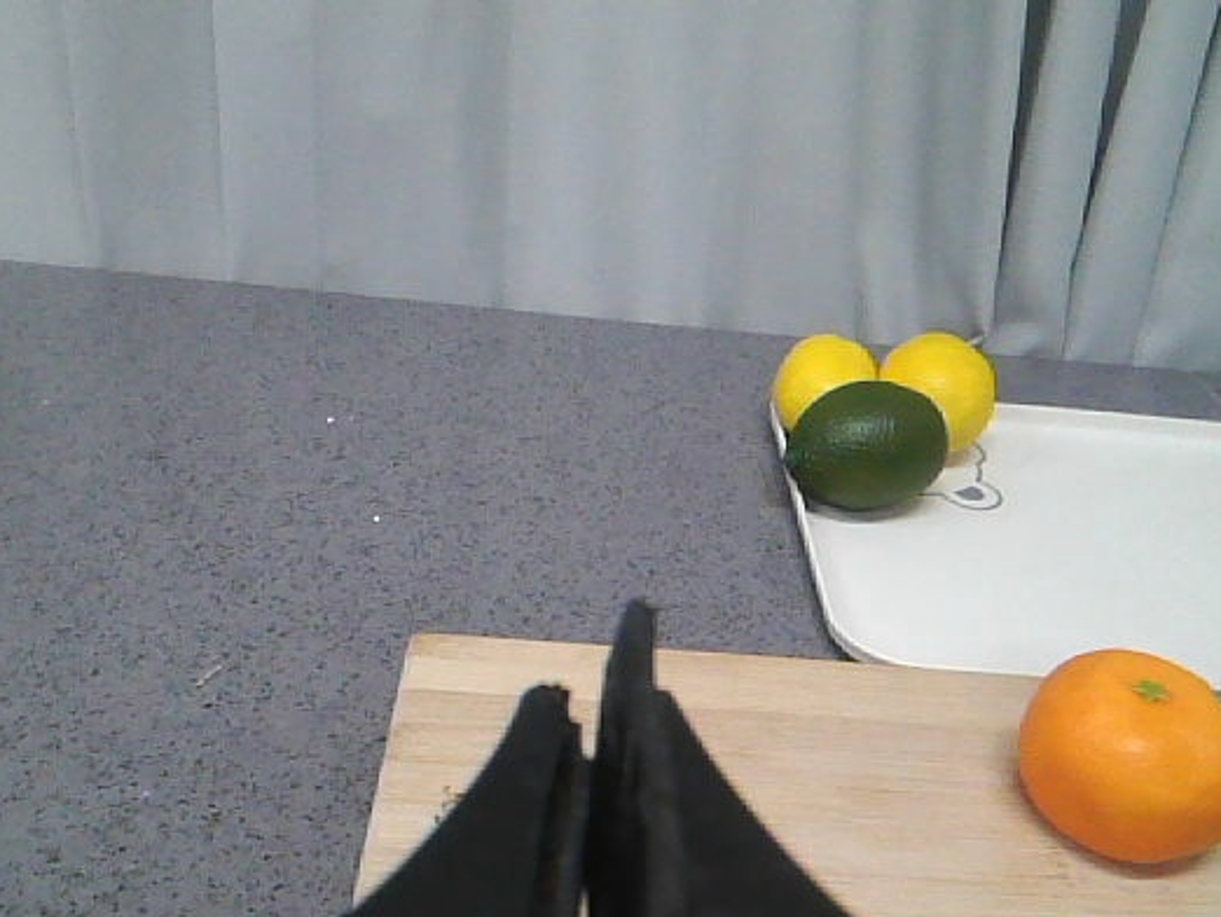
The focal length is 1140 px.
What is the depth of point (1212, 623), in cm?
55.0
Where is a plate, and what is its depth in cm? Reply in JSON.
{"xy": [1194, 543], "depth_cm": 61.2}
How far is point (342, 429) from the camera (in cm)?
63.2
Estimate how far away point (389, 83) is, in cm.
70.8
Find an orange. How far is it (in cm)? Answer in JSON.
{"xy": [1135, 761], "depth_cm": 37.5}
